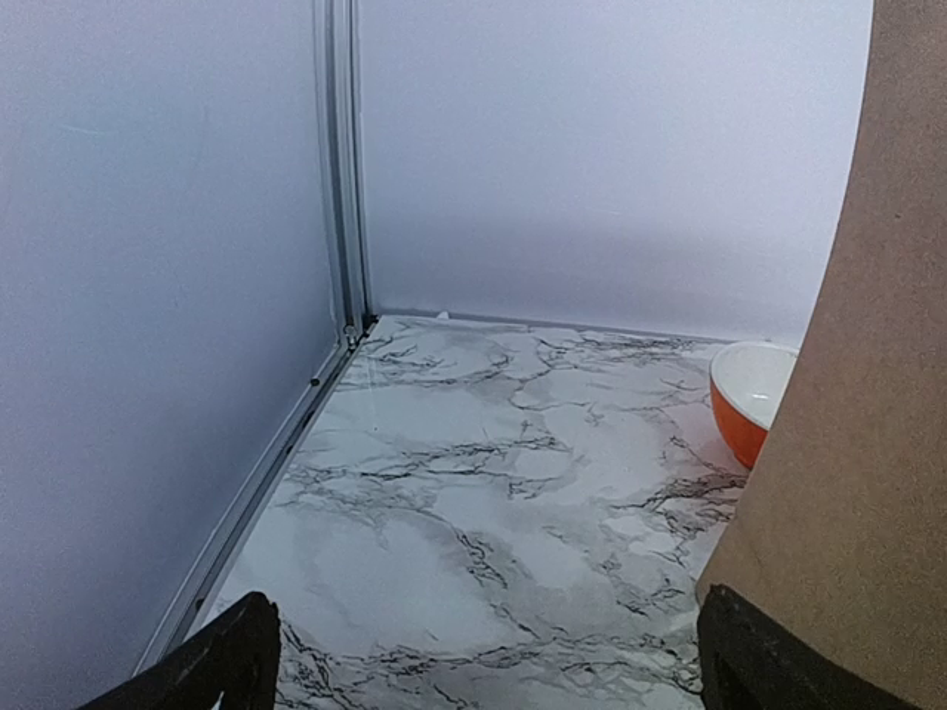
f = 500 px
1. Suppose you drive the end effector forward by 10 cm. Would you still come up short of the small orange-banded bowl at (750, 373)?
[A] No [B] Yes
B
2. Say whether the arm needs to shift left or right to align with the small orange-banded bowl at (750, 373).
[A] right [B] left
A
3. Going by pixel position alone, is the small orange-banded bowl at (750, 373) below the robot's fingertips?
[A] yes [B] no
B
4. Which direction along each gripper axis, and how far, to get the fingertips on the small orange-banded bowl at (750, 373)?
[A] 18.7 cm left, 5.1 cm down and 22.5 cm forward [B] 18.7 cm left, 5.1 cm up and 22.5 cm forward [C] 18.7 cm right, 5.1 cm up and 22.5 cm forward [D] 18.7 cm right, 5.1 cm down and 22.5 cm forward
D
